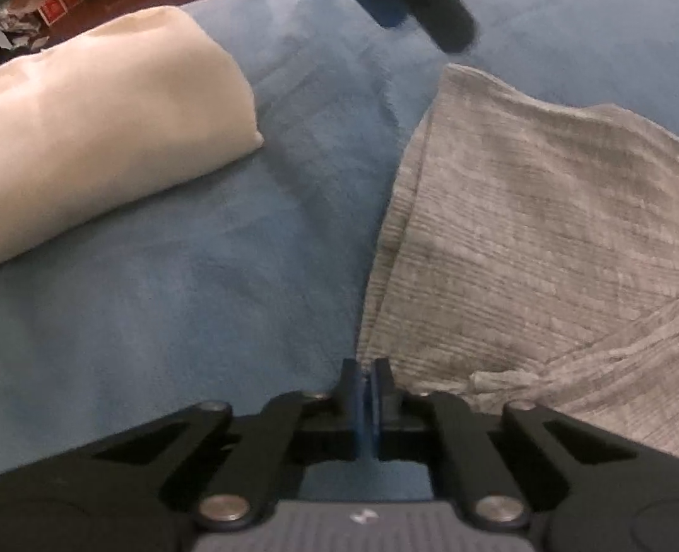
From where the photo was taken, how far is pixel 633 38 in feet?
0.748

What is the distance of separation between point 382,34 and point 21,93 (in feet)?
0.701

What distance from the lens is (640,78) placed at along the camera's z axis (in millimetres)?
212

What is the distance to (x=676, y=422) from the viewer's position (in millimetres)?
138

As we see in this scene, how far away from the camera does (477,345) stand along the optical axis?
0.163 metres

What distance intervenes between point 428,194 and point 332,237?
1.71 inches

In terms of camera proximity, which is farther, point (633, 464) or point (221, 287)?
point (221, 287)

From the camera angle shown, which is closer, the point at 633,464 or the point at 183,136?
the point at 633,464

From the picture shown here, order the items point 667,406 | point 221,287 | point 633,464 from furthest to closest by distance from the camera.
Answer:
1. point 221,287
2. point 667,406
3. point 633,464

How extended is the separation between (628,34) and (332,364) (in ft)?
0.879

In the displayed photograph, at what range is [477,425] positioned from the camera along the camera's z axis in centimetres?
8.2

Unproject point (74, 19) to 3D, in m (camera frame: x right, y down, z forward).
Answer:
(-1.369, -1.285, 1.869)

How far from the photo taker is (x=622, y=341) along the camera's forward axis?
6.06 inches

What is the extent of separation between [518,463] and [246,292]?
5.27 inches

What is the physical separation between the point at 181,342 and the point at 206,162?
8.8cm

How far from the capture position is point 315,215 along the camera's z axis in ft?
0.662

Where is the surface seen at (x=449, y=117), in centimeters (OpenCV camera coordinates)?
(5.2, -7.5, 21.2)

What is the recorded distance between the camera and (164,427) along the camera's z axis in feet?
0.262

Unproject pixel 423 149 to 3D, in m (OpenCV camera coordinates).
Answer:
(0.037, -0.056, 0.204)

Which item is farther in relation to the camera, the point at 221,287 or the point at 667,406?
the point at 221,287

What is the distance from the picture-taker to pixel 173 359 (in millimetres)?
174

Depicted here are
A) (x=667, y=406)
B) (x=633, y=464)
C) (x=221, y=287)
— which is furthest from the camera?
(x=221, y=287)

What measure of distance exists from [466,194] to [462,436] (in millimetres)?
132
